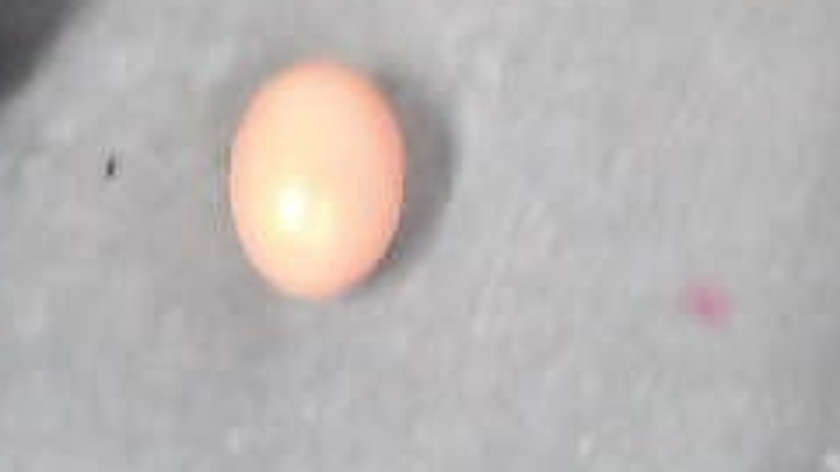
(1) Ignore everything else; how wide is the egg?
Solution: 4.3 centimetres
